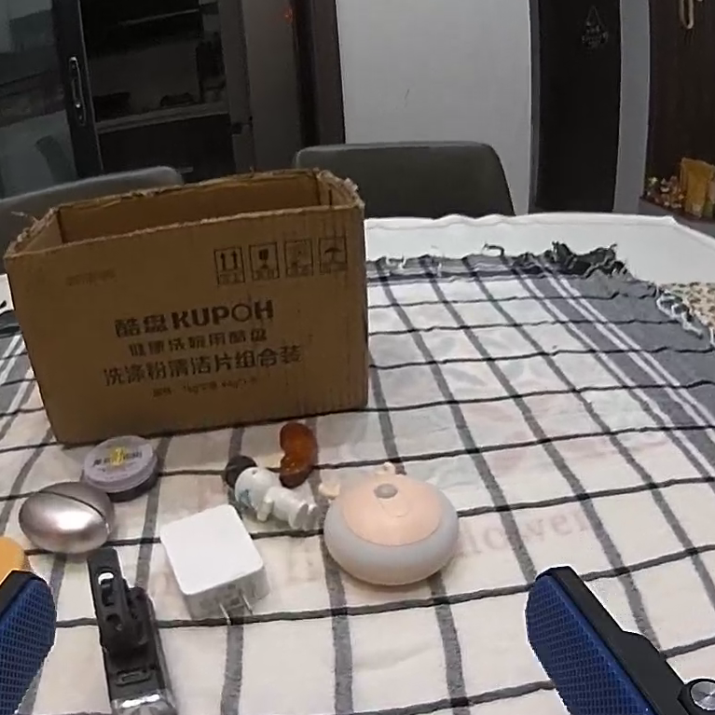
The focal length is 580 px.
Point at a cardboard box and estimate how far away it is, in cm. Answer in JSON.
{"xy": [214, 303], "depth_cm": 35.2}
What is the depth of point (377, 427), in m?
0.40
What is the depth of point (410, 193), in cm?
87.0
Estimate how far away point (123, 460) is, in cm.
35.8
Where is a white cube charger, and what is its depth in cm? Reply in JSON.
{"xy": [214, 559], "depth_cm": 28.0}
